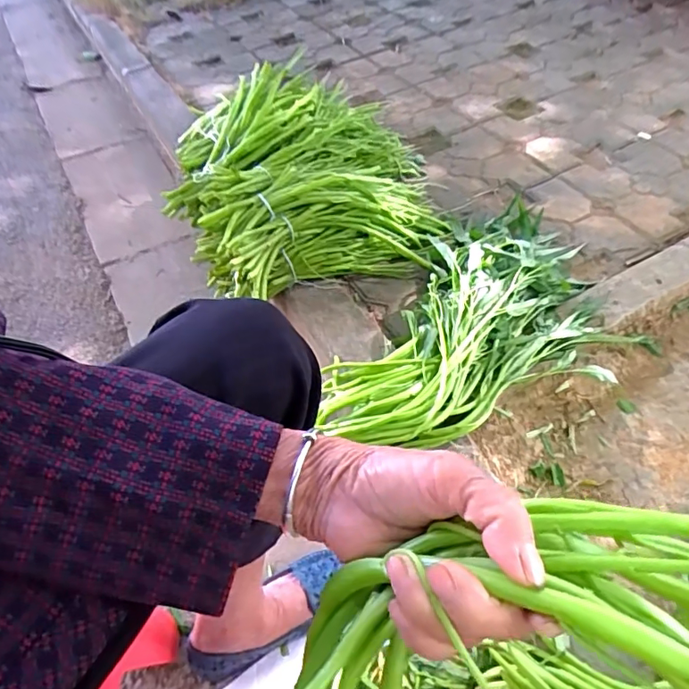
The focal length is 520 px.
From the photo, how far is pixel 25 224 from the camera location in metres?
1.233

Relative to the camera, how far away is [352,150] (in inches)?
38.37

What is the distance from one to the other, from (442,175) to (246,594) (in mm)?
855

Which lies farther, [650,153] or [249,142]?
[650,153]

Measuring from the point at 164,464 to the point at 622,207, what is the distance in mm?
982

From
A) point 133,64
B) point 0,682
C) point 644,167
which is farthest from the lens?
point 133,64

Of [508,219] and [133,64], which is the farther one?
[133,64]

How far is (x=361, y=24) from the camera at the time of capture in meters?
1.606

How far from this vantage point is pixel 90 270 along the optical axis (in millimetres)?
1110

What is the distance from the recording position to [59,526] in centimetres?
25.7

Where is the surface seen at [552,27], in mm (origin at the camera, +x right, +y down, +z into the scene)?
(580, -884, 1458)

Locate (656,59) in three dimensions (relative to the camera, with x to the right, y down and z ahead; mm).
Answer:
(789, -721, 1324)

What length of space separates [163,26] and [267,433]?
2.296 metres

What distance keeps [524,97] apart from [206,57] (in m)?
1.080

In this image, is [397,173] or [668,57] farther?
[668,57]

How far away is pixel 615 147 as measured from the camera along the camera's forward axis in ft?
3.551

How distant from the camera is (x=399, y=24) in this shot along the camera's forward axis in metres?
1.537

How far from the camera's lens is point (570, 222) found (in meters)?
0.942

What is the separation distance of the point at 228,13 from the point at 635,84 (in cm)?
133.1

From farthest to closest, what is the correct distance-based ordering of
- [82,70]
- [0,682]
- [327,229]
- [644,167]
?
[82,70], [644,167], [327,229], [0,682]

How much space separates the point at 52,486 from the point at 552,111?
125.5 centimetres

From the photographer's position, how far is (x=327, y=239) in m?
0.846

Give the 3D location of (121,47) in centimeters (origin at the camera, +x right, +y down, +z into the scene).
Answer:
(-75.8, -101.1, 178.3)
